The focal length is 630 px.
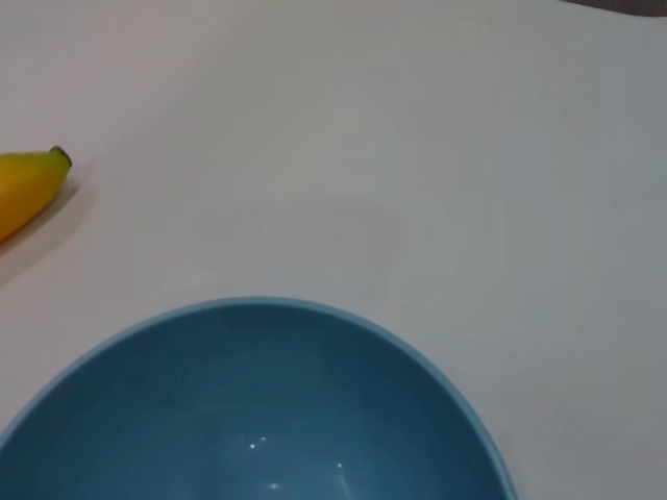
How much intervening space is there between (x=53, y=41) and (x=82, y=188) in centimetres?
15.5

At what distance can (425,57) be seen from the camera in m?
0.41

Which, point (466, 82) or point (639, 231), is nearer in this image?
point (639, 231)

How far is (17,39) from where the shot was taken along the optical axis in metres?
0.43

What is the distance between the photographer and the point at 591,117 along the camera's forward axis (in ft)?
1.20

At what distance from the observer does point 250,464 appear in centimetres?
23.0

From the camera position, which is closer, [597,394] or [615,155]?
[597,394]

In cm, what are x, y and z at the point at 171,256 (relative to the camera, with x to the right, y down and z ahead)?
(-8.1, 0.3, 30.5)

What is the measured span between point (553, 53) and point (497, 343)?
0.23 metres

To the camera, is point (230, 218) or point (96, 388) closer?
point (96, 388)

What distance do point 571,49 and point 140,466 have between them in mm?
356

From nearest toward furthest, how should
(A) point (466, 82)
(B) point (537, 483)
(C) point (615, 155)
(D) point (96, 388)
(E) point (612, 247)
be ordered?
(D) point (96, 388)
(B) point (537, 483)
(E) point (612, 247)
(C) point (615, 155)
(A) point (466, 82)

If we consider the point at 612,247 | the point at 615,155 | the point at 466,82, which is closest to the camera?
the point at 612,247

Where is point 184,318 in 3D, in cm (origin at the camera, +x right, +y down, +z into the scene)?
(-5.1, 2.2, 20.7)

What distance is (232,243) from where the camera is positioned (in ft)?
1.01

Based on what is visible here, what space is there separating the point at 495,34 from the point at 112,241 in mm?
280

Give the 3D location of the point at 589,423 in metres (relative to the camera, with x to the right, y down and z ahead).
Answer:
(0.096, 0.066, 0.245)

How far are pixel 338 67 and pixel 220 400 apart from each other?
0.824 ft

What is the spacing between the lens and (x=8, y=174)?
1.001ft

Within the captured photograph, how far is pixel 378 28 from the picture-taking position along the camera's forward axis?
0.43m

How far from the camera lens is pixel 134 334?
201mm

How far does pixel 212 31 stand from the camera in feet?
1.43

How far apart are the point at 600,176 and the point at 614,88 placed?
3.23 inches
